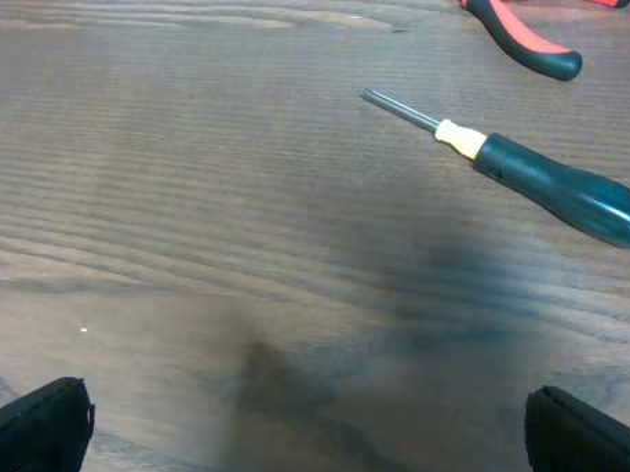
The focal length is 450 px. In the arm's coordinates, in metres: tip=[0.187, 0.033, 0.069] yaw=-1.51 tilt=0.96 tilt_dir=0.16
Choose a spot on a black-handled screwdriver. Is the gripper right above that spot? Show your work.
Black-handled screwdriver: pixel (585, 198)
Where the gripper would land: (336, 444)
Gap right in the image ≈ 0.105 m
Gap up in the image ≈ 0.090 m
Image right, in the arm's axes = (cos(yaw), sin(yaw)) = (cos(-1.51), sin(-1.51)) = (0.061, -0.998)
Image up, in the arm's axes = (-sin(yaw), cos(yaw)) = (0.998, 0.061)
Move = gap right × image right + gap up × image up = 0.105 × (0.061, -0.998) + 0.090 × (0.998, 0.061) = (0.096, -0.099) m
New position = tip + move = (0.187, 0.033) + (0.096, -0.099) = (0.283, -0.066) m
Distance to move = √(0.096² + (-0.099)²) = 0.138 m
Lined up (within 0.02 m)? 0.138 ≥ 0.02, so no
